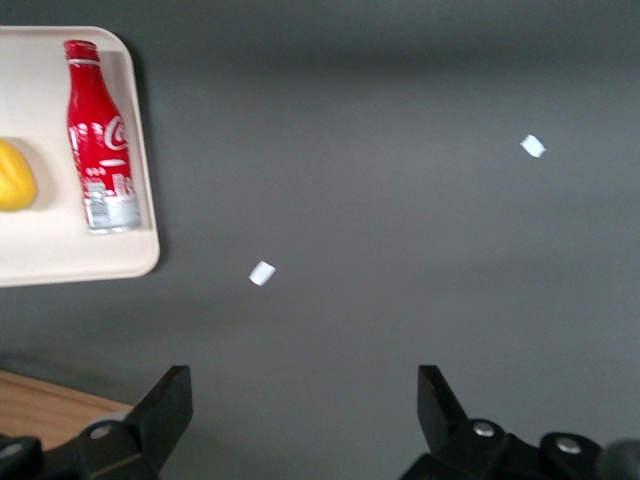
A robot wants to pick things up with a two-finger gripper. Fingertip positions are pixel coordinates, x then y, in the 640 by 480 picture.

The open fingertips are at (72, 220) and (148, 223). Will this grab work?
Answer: No

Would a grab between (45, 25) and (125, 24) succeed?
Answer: No

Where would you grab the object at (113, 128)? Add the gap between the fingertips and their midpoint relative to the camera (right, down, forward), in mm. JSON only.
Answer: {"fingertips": [[65, 144], [144, 148]], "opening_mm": 80, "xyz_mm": [-234, -101, 409]}

